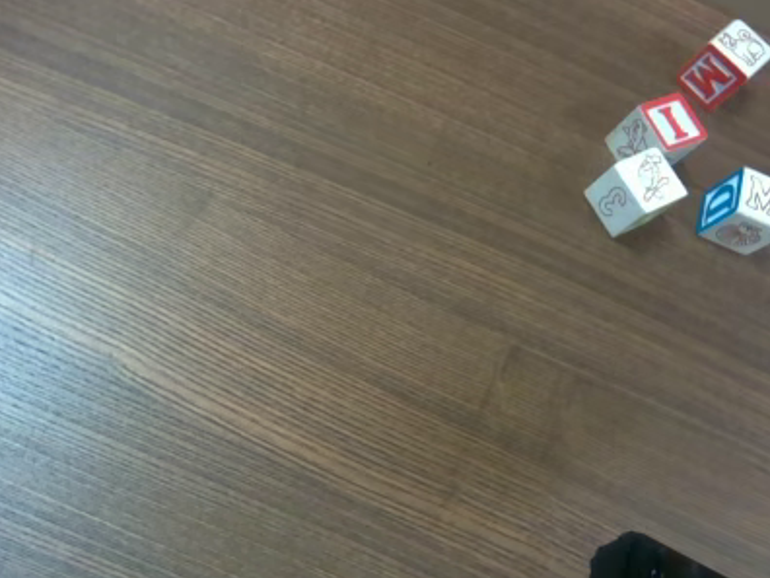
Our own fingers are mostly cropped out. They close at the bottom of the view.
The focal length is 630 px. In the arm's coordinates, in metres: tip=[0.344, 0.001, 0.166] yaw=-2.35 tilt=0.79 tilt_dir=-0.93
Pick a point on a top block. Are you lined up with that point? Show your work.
Top block: at (737, 53)
Where the gripper would land if lowered vertically: (236, 558)
Gap right in the picture ≈ 0.265 m
Gap up in the picture ≈ 0.270 m
Picture right, in the arm's axes = (cos(yaw), sin(yaw)) = (cos(-2.35), sin(-2.35)) = (-0.703, -0.711)
Picture up, in the arm's axes = (-sin(yaw), cos(yaw)) = (0.711, -0.703)
Move = gap right × picture right + gap up × picture up = 0.265 × (-0.703, -0.711) + 0.270 × (0.711, -0.703) = (0.006, -0.378) m
Goal = tip + move = (0.344, 0.001) + (0.006, -0.378) = (0.350, -0.377) m
Distance to move = √(0.006² + (-0.378)²) = 0.378 m
Lined up (within 0.02 m)? 0.378 ≥ 0.02, so no
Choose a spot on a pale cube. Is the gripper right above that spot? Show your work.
Pale cube: at (638, 187)
Where the gripper would land if lowered vertically: (236, 558)
Gap right in the picture ≈ 0.190 m
Gap up in the picture ≈ 0.176 m
Picture right, in the arm's axes = (cos(yaw), sin(yaw)) = (cos(-2.35), sin(-2.35)) = (-0.703, -0.711)
Picture up, in the arm's axes = (-sin(yaw), cos(yaw)) = (0.711, -0.703)
Move = gap right × picture right + gap up × picture up = 0.190 × (-0.703, -0.711) + 0.176 × (0.711, -0.703) = (-0.008, -0.259) m
Goal = tip + move = (0.344, 0.001) + (-0.008, -0.259) = (0.336, -0.258) m
Distance to move = √((-0.008)² + (-0.259)²) = 0.259 m
Lined up (within 0.02 m)? 0.259 ≥ 0.02, so no
